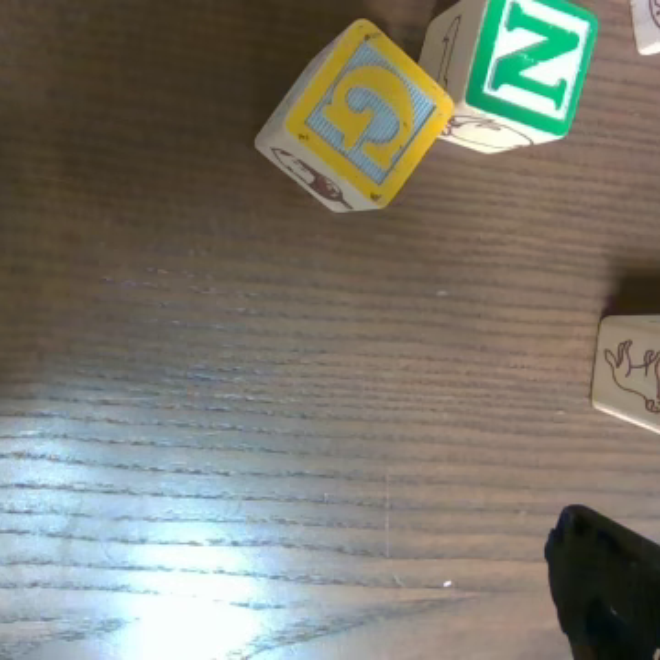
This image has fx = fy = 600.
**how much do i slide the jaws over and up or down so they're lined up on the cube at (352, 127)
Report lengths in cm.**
right 2.3 / up 5.5

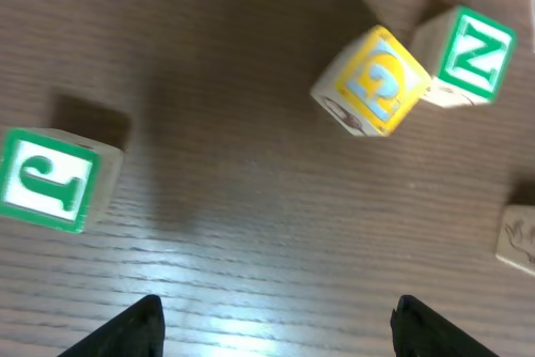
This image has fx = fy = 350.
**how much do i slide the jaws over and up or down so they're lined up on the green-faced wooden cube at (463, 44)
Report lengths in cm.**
right 7.5 / up 6.5

